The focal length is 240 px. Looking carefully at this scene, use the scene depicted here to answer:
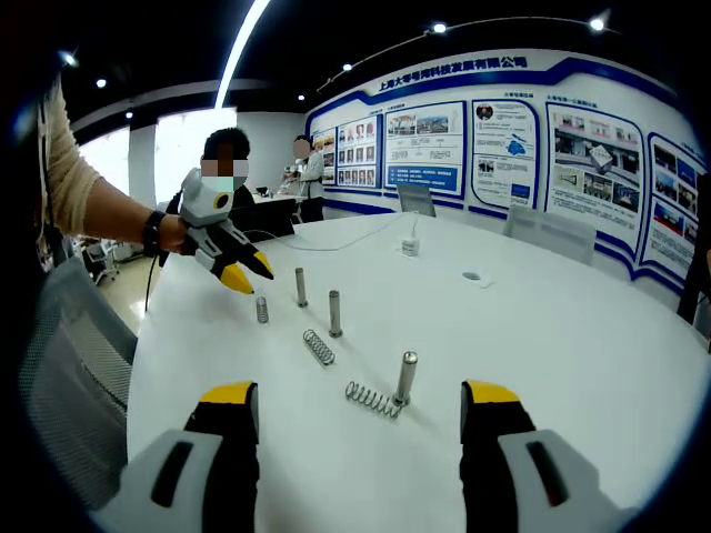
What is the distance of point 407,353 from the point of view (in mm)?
169

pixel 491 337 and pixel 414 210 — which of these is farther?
pixel 414 210

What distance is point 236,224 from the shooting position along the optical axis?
0.617 meters

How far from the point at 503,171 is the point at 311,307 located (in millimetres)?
2114

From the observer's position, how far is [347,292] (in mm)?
382

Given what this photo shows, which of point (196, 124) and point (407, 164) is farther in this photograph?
point (196, 124)

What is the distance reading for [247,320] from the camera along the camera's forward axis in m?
0.296

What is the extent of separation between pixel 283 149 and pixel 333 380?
4.944 meters

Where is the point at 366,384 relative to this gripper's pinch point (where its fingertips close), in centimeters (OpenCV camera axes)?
(0.1, 4.5, 8.3)

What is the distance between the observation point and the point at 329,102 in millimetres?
3360

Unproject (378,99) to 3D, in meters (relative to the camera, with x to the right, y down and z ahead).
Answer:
(0.238, -2.348, 2.525)

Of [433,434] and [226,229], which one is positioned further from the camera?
[226,229]

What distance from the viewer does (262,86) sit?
291.5 cm

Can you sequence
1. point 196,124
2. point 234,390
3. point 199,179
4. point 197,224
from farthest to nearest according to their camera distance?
1. point 196,124
2. point 197,224
3. point 199,179
4. point 234,390

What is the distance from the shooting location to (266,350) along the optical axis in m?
0.245

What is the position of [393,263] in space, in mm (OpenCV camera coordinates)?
(72, -22, 508)

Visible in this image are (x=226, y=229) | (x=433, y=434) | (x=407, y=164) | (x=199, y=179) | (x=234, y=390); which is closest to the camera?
(x=234, y=390)

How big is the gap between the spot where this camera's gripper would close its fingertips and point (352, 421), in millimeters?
75

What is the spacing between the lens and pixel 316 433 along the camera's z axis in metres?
0.154

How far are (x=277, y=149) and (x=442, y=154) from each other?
3402 millimetres

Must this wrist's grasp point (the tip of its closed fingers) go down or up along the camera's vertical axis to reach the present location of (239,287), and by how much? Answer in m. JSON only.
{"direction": "up", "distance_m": 0.044}

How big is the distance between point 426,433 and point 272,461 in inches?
4.84

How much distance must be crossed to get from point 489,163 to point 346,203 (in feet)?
8.105

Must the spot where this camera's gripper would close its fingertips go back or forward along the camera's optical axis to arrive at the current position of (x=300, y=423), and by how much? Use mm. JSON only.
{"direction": "forward", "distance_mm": 37}

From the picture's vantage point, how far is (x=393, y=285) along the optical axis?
1.342 ft

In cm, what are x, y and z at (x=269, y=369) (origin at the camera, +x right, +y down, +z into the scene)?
(-9.5, 10.0, 21.8)

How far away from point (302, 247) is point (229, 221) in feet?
0.957
